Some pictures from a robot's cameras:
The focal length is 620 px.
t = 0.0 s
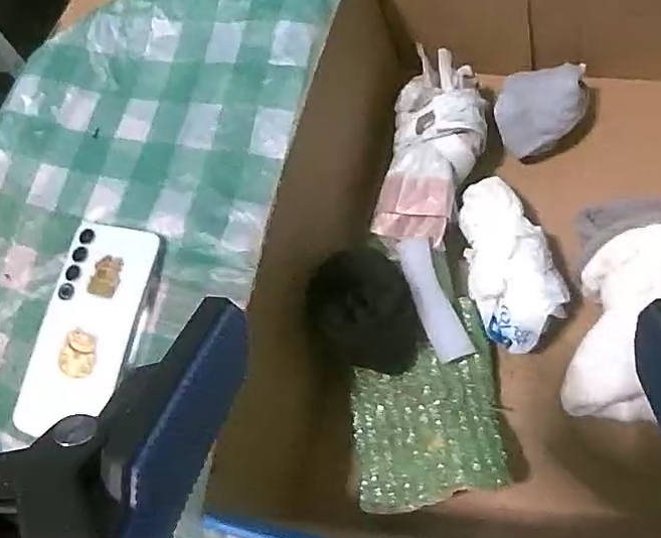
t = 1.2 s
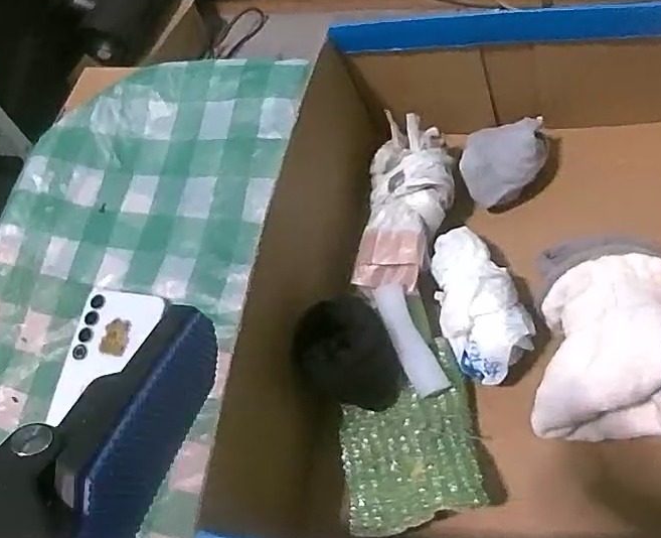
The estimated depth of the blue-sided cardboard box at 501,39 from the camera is 0.335 meters.
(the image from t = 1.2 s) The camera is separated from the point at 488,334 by 0.312 meters.
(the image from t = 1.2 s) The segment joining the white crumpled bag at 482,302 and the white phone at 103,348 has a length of 0.279 meters.
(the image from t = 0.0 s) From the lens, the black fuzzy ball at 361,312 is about 0.300 meters away.
